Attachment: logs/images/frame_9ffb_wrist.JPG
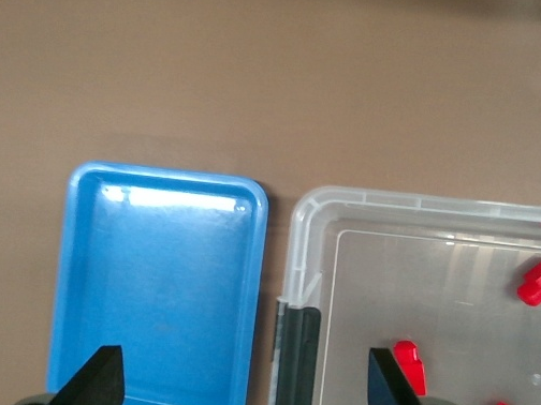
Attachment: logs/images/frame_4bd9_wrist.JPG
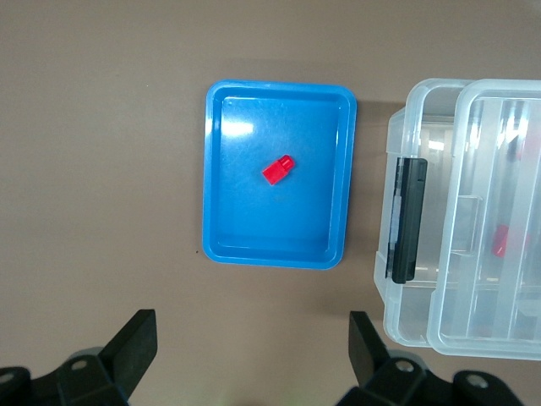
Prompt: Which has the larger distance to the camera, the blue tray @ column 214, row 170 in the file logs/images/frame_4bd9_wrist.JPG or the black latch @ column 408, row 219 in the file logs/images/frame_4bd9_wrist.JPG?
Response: The farther one is the blue tray.

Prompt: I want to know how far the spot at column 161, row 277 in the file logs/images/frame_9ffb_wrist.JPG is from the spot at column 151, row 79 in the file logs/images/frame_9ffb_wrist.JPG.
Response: Somewhere around 0.263 meters.

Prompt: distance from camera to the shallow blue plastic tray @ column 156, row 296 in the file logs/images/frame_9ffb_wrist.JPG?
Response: Close to 0.545 meters.

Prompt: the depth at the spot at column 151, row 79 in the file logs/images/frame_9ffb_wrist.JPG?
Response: 0.556 meters from the camera.

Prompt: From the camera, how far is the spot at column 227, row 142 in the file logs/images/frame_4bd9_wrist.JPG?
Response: 0.615 meters or so.

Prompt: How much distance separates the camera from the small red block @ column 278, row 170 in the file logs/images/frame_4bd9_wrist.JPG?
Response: The camera is 0.601 meters from the small red block @ column 278, row 170 in the file logs/images/frame_4bd9_wrist.JPG.

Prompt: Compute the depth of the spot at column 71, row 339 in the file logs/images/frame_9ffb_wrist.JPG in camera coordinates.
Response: The camera is 0.552 meters from the spot at column 71, row 339 in the file logs/images/frame_9ffb_wrist.JPG.

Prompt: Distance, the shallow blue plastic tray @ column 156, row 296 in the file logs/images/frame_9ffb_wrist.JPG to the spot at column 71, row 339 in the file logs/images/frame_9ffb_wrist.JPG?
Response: roughly 0.132 meters

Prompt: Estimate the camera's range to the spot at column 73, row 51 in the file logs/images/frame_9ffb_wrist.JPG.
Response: Estimated at 0.572 meters.

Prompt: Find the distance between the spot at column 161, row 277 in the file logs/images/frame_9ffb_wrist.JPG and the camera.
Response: Somewhere near 0.545 meters.

